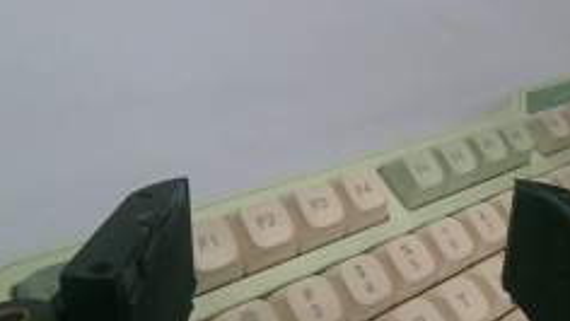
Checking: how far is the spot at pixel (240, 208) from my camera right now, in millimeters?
150
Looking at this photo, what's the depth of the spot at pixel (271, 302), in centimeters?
13.7
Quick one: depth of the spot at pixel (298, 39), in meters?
0.299
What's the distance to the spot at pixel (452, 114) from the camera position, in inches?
11.3
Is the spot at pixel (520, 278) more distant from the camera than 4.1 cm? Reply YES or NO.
YES
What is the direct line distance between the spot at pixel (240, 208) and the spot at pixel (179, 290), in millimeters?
62
